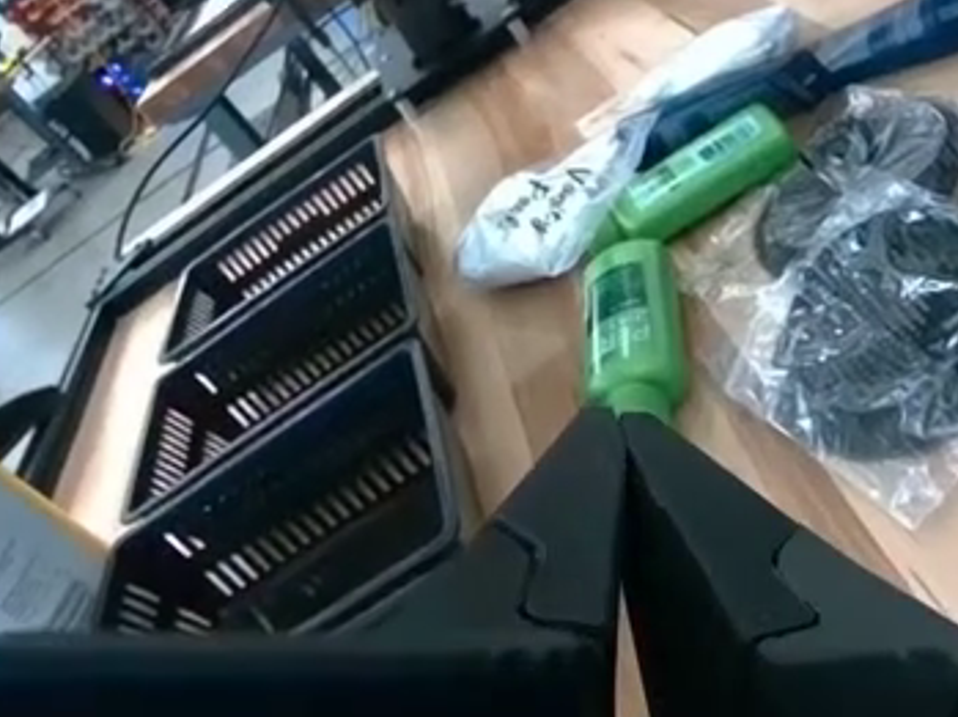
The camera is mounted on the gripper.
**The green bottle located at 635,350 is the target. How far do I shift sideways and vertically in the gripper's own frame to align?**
2.3 cm right and 6.6 cm down

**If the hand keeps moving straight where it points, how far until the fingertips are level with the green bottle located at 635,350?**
approximately 19.9 cm

